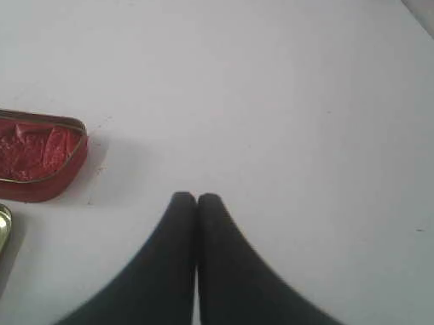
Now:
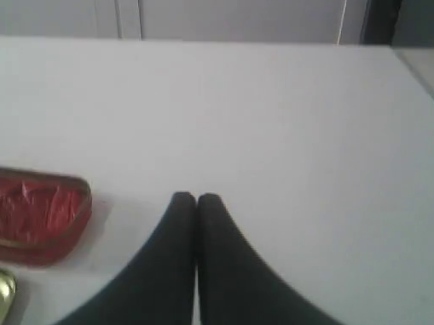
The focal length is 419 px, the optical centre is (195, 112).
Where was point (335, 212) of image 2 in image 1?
[333, 151]
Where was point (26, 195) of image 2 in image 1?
[19, 135]
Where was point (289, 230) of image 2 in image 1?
[286, 168]
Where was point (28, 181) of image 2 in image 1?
[22, 123]
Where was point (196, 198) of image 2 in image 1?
on the gripper
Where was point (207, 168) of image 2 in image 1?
[204, 111]
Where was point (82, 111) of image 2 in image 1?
[76, 56]
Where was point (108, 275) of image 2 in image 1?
[105, 210]
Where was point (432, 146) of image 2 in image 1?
out of view
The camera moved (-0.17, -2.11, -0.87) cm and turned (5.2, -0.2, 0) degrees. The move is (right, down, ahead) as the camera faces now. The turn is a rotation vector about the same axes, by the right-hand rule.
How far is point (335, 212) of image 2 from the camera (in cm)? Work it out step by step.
In image 1: (333, 151)
Lens distortion: small
Corrected for the turn = (333, 151) rotated by (-5.2, 0.2, 0) degrees = (336, 190)
Parallax in y = 190 - 212 = -22 px
Pixels from centre = 190 - 112 = 78 px
Depth = (focal length × move down - pixels from centre × move ahead) / parallax = (419 × (-2.11) - 78 × (-0.87)) / (-22) = (-884.09 - (-67.86)) / (-22) = -816.23 / (-22) = 37.1 cm
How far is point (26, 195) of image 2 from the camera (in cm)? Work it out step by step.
In image 1: (19, 135)
Lens distortion: small
Corrected for the turn = (19, 135) rotated by (-5.2, 0.2, 0) degrees = (19, 173)
Parallax in y = 173 - 195 = -22 px
Pixels from centre = 173 - 112 = 61 px
Depth = (focal length × move down - pixels from centre × move ahead) / parallax = (419 × (-2.11) - 61 × (-0.87)) / (-22) = (-884.09 - (-53.07)) / (-22) = -831.02 / (-22) = 37.8 cm
